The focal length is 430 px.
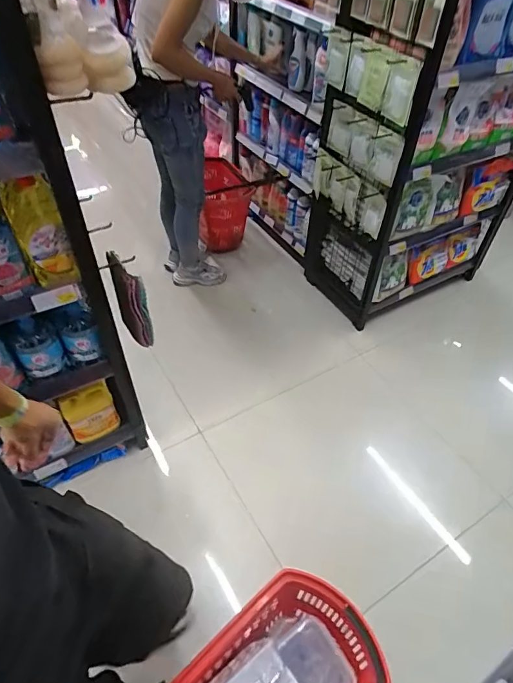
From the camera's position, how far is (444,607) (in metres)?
1.384

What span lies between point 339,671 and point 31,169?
4.144ft

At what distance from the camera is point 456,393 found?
1.906 m

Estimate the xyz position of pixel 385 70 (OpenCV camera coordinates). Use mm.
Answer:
(397, -827, 1336)

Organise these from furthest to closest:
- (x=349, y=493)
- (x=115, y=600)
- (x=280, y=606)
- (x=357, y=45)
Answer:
1. (x=349, y=493)
2. (x=357, y=45)
3. (x=280, y=606)
4. (x=115, y=600)

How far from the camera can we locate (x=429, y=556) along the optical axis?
1.480 m

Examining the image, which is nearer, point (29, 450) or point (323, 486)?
point (29, 450)

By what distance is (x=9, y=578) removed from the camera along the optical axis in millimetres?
367

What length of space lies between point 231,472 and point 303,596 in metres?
0.770

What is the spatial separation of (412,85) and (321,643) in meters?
1.566

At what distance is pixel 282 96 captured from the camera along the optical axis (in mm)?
2111

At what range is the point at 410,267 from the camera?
2.064m

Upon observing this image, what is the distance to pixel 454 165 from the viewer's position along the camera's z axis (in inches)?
68.73

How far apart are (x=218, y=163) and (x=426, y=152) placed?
4.473 ft

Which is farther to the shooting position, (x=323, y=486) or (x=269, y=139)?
(x=269, y=139)

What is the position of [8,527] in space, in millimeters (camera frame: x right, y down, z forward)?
(-212, 160, 379)

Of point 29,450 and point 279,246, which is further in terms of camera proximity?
point 279,246

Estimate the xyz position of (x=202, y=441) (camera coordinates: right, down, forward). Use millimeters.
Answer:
(-209, 392, 1694)

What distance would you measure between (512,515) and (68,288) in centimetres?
160.4

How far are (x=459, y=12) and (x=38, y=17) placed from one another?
109.2 cm

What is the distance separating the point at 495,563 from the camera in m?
1.406

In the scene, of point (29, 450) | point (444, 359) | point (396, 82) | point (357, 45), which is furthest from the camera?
point (444, 359)

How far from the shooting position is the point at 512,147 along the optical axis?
1.867 metres
